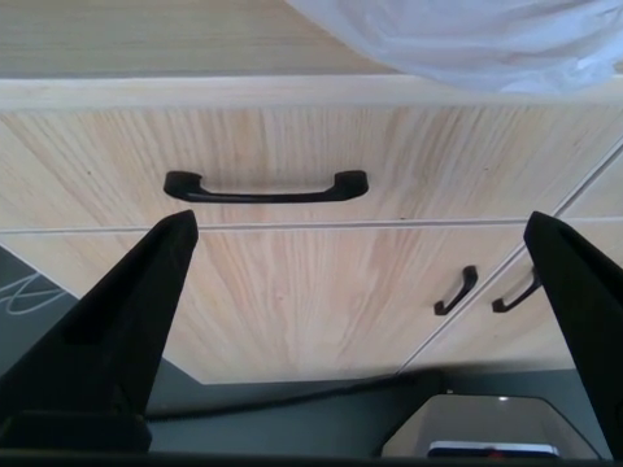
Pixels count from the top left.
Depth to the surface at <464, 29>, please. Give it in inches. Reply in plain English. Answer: Looking through the camera, the surface at <464, 29> is about 7.0 inches away.
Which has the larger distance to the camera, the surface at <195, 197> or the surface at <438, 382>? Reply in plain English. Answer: Of the surface at <195, 197> and the surface at <438, 382>, the more remote from the camera is the surface at <438, 382>.
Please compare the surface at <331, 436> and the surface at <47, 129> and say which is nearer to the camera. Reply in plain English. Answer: Of the surface at <331, 436> and the surface at <47, 129>, nearest the camera position is the surface at <47, 129>.
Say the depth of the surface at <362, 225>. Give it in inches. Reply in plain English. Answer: The image puts the surface at <362, 225> at a depth of 13.0 inches.
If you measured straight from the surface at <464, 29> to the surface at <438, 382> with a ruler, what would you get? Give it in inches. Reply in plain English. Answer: The distance of the surface at <464, 29> from the surface at <438, 382> is about 35.5 inches.
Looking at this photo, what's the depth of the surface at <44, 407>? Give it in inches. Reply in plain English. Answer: From the viewpoint of this photo, the surface at <44, 407> is 2.8 inches away.
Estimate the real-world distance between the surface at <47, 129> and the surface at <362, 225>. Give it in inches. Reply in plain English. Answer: The straight-line distance between the surface at <47, 129> and the surface at <362, 225> is 8.1 inches.
